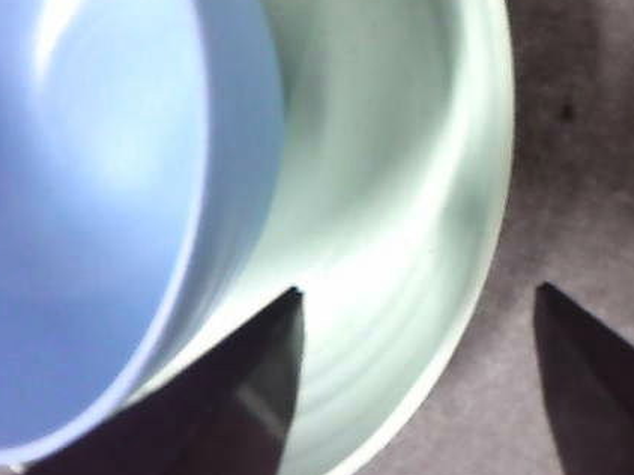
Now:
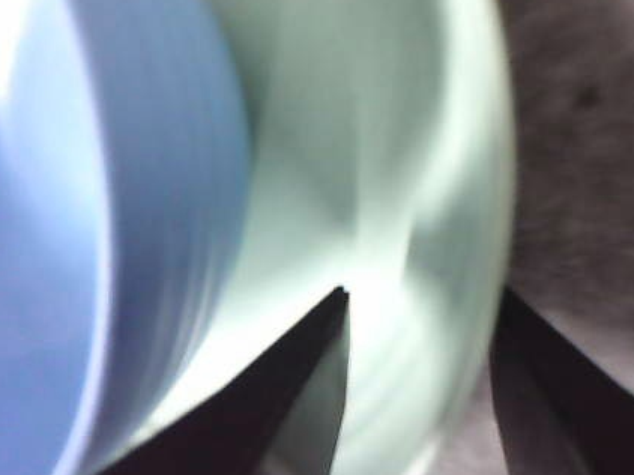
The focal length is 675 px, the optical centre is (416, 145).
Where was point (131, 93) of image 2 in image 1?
[221, 68]
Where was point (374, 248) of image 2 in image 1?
[375, 226]
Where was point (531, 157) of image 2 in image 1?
[515, 158]
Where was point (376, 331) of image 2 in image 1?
[370, 297]
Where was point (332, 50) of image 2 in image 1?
[356, 56]
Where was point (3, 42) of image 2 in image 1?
[45, 22]
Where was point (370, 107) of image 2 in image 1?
[384, 107]
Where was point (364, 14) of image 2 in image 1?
[387, 29]
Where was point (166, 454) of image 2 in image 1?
on the gripper
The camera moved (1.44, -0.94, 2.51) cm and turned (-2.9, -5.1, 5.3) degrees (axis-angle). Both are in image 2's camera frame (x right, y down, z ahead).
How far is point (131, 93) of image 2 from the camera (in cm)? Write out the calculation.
Same point in image 1: (221, 68)
Lens distortion: small
Without the rotation = (221, 68) rotated by (2.9, 5.1, -5.3) degrees = (276, 51)
Shift in x = 276 - 131 = 145 px
Pixels from centre = 276 - 416 = -140 px
Depth = (focal length * move right - pixels from centre * move ahead) / shift = (675 * 1.44 - (-140) * 2.51) / 145 = (972 - (-351.4)) / 145 = 1323.4 / 145 = 9.1 cm
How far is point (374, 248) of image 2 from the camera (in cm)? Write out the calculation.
Same point in image 1: (375, 226)
Lens distortion: small
Without the rotation = (375, 226) rotated by (2.9, 5.1, -5.3) degrees = (441, 192)
Shift in x = 441 - 374 = 67 px
Pixels from centre = 441 - 416 = 25 px
Depth = (focal length * move right - pixels from centre * move ahead) / shift = (675 * 1.44 - 25 * 2.51) / 67 = (972 - 62.75) / 67 = 909.25 / 67 = 13.6 cm
